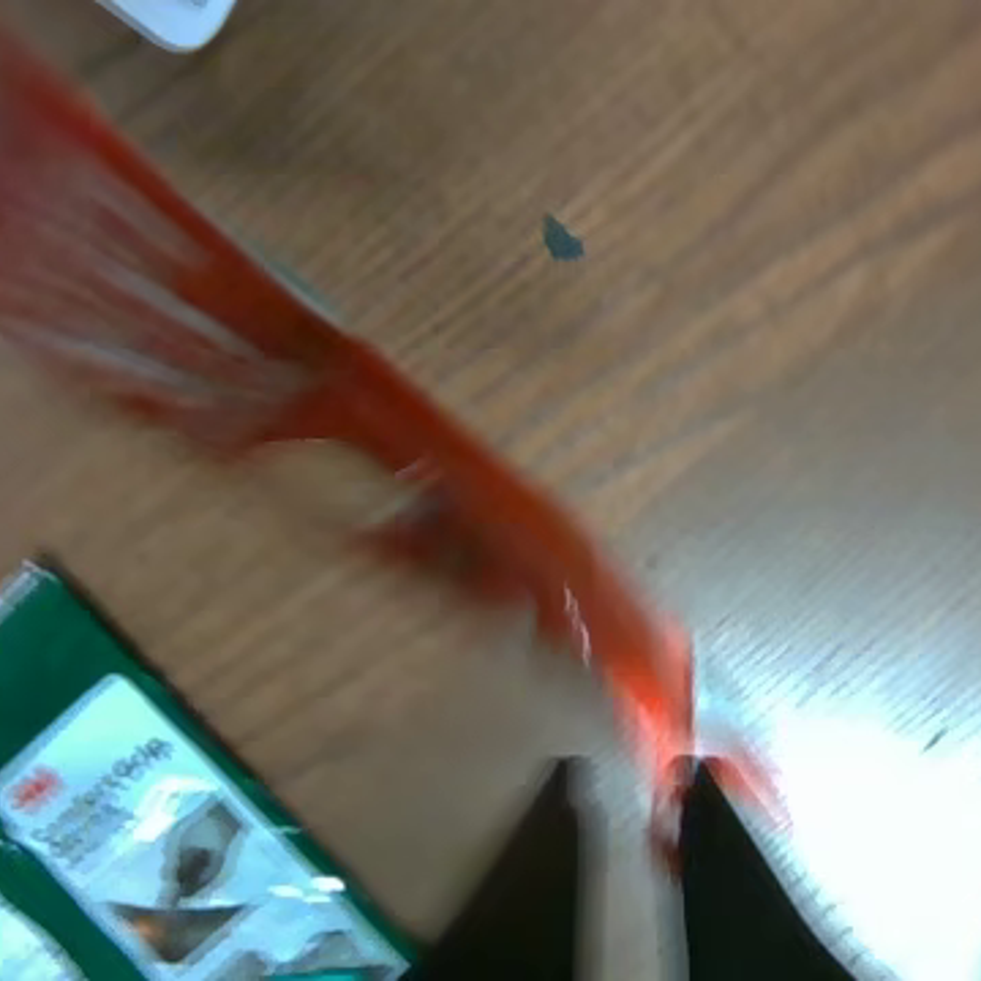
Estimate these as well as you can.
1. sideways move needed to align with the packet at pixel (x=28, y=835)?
7.7 in left.
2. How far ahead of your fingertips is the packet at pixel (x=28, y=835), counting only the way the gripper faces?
5.4 in.
